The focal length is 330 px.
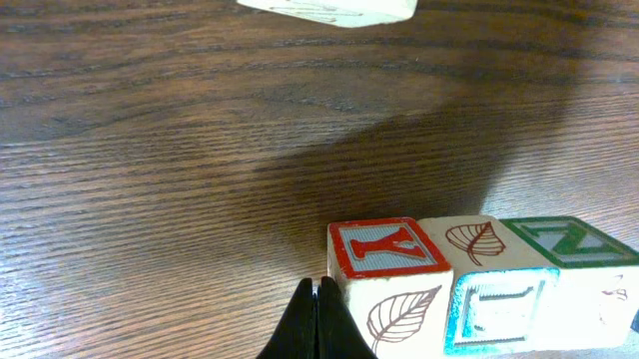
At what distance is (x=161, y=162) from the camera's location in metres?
0.085

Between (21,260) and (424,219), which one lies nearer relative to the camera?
(21,260)

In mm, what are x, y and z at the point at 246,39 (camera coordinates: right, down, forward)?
(-19, -36, 82)

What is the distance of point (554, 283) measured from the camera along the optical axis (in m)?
0.090

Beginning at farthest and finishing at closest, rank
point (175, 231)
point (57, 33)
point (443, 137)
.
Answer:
point (443, 137)
point (175, 231)
point (57, 33)

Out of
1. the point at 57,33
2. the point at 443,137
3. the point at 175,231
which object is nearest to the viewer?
the point at 57,33

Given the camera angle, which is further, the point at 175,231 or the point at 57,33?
the point at 175,231

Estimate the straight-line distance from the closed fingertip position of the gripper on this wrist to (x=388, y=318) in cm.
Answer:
2.2

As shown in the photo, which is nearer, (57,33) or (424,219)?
(57,33)

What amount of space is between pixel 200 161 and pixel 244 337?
6.5 centimetres

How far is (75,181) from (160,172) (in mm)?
19

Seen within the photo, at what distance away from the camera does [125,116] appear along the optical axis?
0.257 ft

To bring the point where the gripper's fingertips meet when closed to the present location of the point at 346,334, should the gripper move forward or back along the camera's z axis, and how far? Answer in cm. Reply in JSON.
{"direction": "back", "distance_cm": 3.1}

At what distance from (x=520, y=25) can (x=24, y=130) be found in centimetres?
14.7

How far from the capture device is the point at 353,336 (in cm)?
6.4

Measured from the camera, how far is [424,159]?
114 millimetres

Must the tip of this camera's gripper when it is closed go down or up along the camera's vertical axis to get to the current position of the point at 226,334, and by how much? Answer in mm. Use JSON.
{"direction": "down", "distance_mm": 19}

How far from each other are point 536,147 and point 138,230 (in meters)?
0.148

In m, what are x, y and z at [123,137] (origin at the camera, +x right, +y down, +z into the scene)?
(-0.049, -0.011, 0.080)

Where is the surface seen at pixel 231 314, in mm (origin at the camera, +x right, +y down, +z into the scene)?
(-30, 45, 108)

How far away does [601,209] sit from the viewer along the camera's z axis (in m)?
0.165

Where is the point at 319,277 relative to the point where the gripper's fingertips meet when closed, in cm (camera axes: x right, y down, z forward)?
(0.0, 0.1, 2.0)

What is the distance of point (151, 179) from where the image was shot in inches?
3.35

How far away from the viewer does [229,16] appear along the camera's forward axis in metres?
0.079

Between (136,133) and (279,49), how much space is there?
42 millimetres

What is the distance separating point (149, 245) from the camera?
0.297 feet

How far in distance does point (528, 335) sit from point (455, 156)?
0.061 metres
